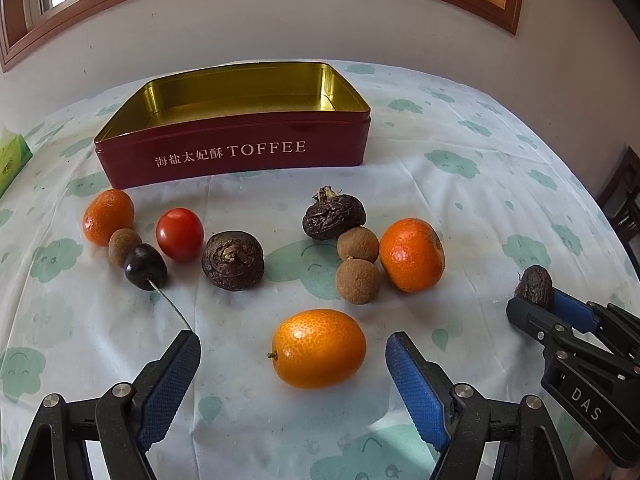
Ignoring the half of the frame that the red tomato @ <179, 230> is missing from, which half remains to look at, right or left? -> left
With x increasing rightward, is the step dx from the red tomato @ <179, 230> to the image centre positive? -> yes
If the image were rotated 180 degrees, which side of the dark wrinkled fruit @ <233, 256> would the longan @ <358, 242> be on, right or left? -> left
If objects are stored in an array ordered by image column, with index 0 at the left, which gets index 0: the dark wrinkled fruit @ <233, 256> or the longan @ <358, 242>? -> the dark wrinkled fruit
